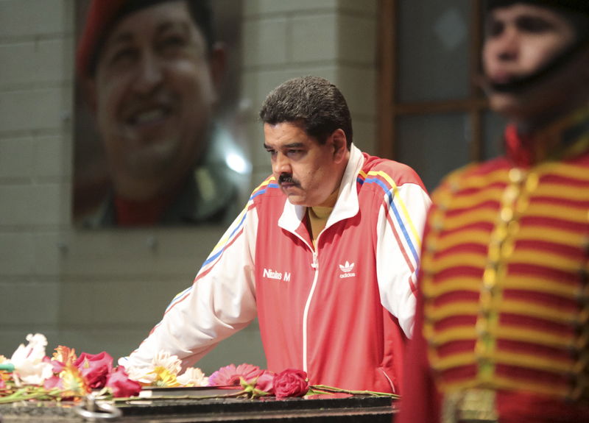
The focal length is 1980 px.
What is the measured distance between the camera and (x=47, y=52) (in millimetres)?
10922

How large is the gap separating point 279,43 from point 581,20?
24.4 feet

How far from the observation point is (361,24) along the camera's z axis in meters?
9.76

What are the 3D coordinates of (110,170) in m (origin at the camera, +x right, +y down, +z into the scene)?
(-0.98, -0.22, 10.59)

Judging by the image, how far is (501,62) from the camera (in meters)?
2.46

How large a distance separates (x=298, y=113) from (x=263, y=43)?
193 inches

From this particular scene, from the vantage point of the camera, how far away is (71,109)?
35.3ft

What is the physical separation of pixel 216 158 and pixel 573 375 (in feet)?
25.7

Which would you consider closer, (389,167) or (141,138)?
(389,167)

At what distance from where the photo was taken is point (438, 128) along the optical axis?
966 centimetres

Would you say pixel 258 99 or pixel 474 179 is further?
pixel 258 99

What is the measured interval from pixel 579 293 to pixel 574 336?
54mm

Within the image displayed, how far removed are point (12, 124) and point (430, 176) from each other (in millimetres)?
2709

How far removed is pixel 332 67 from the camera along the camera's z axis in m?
9.55

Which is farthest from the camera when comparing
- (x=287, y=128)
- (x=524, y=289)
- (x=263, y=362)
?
(x=263, y=362)

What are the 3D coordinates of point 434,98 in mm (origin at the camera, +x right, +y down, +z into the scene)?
(680, -552, 9664)

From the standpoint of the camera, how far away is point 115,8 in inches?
409

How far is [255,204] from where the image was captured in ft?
18.2

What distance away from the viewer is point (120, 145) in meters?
10.5

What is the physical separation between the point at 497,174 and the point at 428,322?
0.22 metres

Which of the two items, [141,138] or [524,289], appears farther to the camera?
[141,138]

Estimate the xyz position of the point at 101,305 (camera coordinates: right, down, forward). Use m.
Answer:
(-1.03, 0.50, 10.57)

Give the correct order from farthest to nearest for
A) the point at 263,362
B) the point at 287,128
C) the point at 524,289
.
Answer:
the point at 263,362, the point at 287,128, the point at 524,289
